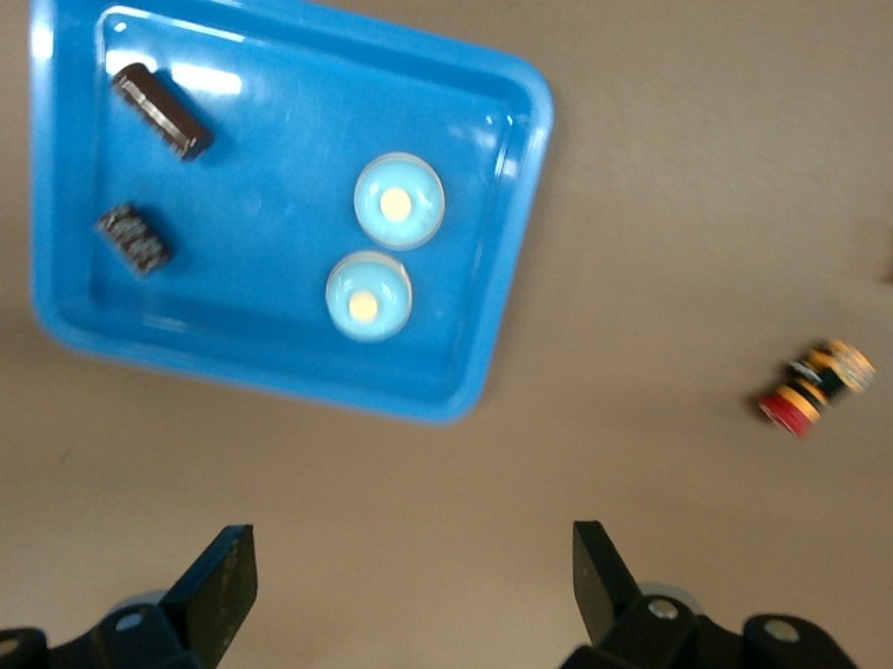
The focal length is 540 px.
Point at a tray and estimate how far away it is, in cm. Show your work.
Pixel: (265, 167)
Edges: (31, 144), (520, 243)
Size in the image = √((520 − 31)² + (243 − 144)²) = 499 px
Physical size ≈ 33.0 cm
Distance from the camera = focal length × physical size ÷ size in the image = 540 × 33.0 ÷ 499 = 35.7 cm
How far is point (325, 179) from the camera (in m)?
0.390
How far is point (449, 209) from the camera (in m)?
0.398
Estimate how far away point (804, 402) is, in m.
0.418
